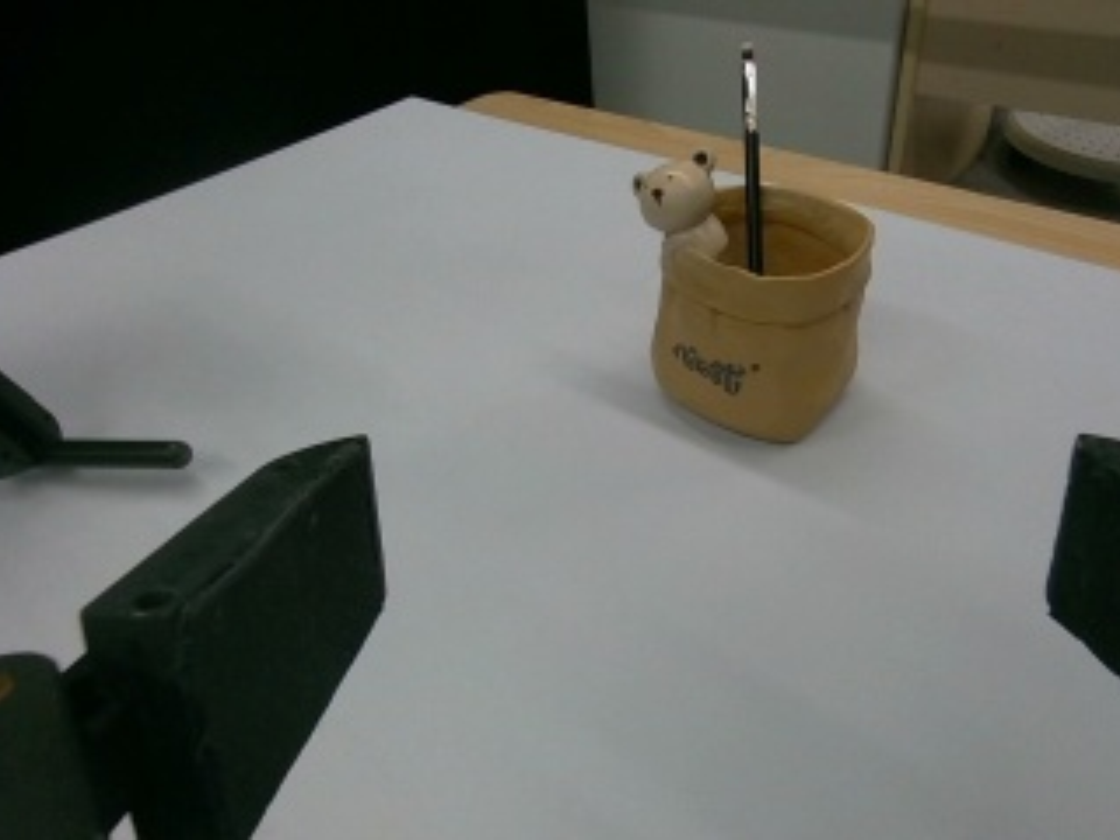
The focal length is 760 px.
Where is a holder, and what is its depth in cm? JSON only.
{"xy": [757, 316], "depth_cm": 26.5}
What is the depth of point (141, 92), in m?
1.03
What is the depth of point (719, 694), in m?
0.23
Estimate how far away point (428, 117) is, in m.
0.63
